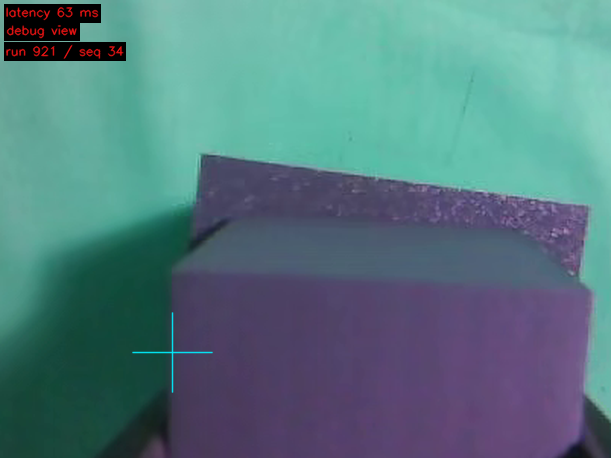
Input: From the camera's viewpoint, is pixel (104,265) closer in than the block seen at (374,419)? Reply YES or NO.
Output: NO.
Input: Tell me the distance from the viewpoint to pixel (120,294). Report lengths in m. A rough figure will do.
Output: 0.24
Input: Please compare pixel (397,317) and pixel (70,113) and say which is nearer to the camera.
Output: pixel (397,317)
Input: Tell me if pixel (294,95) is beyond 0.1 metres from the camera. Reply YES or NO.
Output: YES.
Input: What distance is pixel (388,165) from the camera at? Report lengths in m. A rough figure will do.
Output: 0.23
